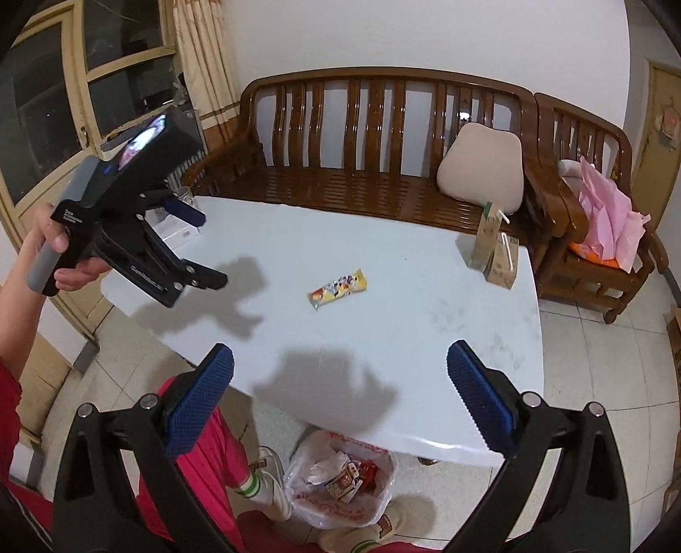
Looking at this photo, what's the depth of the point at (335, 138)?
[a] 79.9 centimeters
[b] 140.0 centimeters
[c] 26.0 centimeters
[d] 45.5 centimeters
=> b
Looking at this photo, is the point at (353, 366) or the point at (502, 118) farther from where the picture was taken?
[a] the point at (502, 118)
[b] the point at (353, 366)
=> a
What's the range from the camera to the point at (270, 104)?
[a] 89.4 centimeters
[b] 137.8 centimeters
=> b
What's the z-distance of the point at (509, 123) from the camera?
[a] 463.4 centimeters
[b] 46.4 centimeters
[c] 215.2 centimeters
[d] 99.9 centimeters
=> d
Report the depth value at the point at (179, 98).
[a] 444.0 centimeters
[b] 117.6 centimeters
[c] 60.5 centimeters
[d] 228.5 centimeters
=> b
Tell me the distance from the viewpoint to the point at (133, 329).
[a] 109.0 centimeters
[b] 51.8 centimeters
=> a
